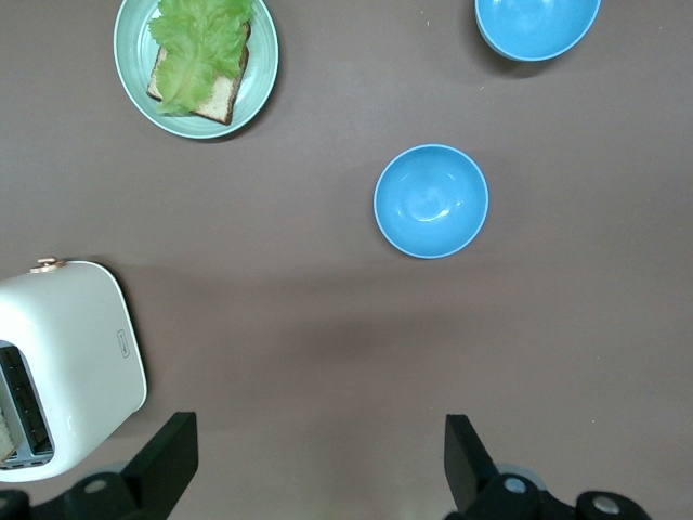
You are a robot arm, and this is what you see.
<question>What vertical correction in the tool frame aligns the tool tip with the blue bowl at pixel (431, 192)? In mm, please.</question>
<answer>Around 121 mm up, I think.</answer>
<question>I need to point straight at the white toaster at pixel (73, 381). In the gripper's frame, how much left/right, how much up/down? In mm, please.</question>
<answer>Go 294 mm left and 92 mm down.</answer>
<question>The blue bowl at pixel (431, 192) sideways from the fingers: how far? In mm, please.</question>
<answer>It comes to 113 mm right.</answer>
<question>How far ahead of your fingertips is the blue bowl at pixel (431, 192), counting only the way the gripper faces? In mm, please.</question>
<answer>Roughly 379 mm ahead of the tips.</answer>
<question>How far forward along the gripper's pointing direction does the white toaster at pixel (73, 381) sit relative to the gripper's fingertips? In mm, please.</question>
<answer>285 mm more.</answer>
